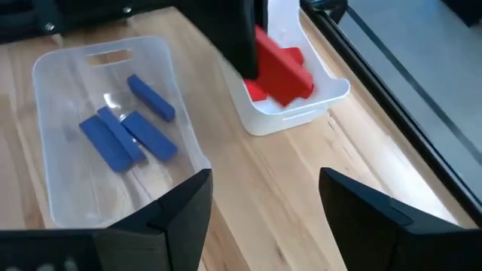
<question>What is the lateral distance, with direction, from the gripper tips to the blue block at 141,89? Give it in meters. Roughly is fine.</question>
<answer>0.15 meters left</answer>
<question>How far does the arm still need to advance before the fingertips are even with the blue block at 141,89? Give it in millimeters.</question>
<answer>227 millimeters</answer>
